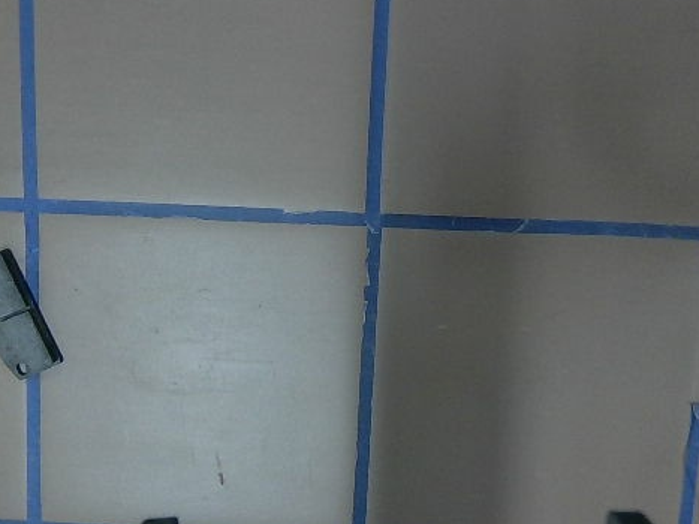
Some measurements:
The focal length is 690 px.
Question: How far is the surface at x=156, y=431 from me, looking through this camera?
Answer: 50.2 cm

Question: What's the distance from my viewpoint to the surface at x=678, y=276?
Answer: 49.5 cm

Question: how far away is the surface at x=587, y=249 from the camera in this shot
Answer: 49.2 cm

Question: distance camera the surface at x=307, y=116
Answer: 48.0 cm

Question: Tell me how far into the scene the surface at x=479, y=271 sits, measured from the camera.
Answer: 49.3 cm

